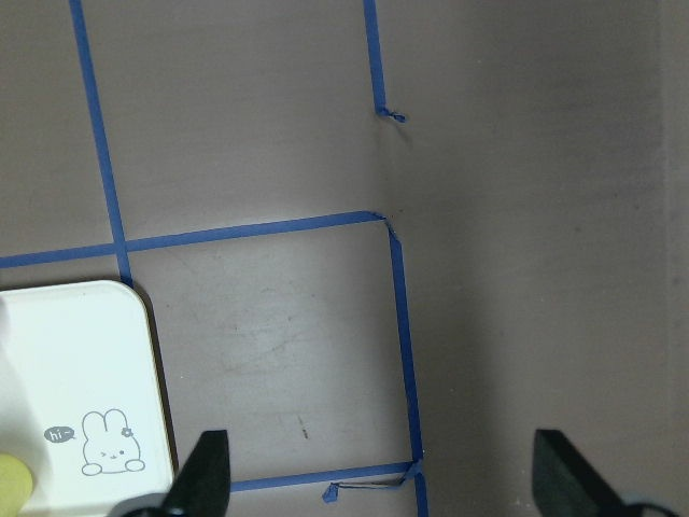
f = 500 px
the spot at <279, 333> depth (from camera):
44.9 cm
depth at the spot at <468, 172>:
42.8 cm
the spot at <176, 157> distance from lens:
42.7 cm
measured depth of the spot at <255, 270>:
44.1 cm
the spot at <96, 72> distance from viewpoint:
41.6 cm
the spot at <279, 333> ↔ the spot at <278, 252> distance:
7.3 cm
